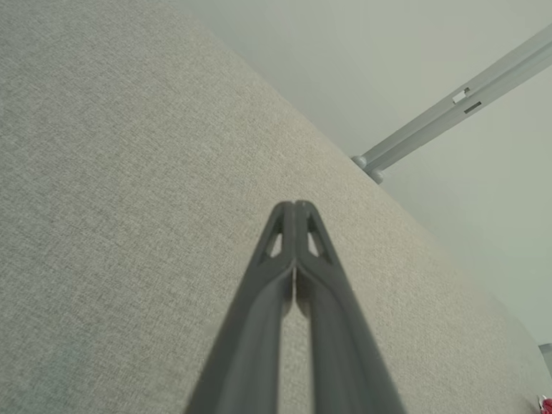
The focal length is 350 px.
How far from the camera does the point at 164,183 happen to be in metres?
0.236

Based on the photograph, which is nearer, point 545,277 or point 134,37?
point 134,37

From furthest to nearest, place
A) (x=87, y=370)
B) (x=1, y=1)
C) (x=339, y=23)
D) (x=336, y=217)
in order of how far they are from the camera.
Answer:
(x=339, y=23) > (x=336, y=217) > (x=1, y=1) > (x=87, y=370)

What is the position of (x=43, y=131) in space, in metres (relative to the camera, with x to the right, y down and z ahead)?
(-0.133, -0.043, 0.199)

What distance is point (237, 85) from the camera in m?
0.357

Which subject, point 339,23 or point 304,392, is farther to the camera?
point 339,23

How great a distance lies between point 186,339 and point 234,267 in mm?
58

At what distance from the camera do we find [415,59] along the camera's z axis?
24.16 inches

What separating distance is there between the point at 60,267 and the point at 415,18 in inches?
24.47

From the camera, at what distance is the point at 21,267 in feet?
0.542

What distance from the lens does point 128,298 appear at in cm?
19.0

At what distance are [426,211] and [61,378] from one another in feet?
2.796

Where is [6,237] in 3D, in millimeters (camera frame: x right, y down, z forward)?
(-127, 14, 166)

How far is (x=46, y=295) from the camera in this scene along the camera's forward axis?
0.167 metres

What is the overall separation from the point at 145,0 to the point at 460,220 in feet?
2.690

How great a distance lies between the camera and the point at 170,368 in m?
0.188

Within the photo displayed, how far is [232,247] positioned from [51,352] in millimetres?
120

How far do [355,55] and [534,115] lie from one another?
1.177 ft

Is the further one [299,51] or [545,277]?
[545,277]

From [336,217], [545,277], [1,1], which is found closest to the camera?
[1,1]

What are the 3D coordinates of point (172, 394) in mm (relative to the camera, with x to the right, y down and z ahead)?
(-53, 97, 184)

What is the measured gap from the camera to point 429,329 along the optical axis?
0.370 meters

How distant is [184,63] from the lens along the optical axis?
1.035 feet
